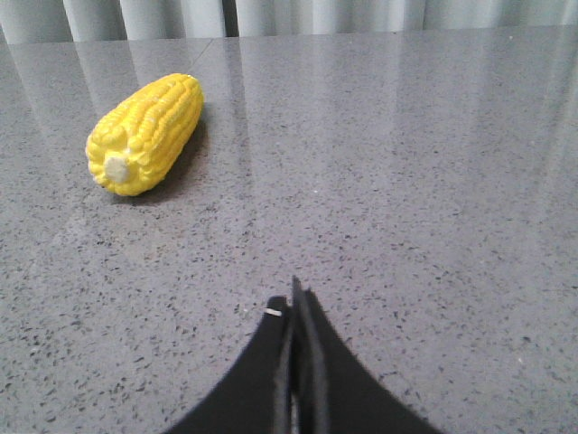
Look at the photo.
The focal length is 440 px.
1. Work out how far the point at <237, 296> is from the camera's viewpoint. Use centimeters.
Looks like 20.5 centimeters.
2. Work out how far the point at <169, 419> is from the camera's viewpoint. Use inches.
6.1 inches or so.
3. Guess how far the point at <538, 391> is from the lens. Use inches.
Close to 6.2 inches.
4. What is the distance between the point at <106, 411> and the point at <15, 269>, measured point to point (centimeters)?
Approximately 10.9 centimeters.
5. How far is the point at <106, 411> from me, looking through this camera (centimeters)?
Roughly 15.9 centimeters.
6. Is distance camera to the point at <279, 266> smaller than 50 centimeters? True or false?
true
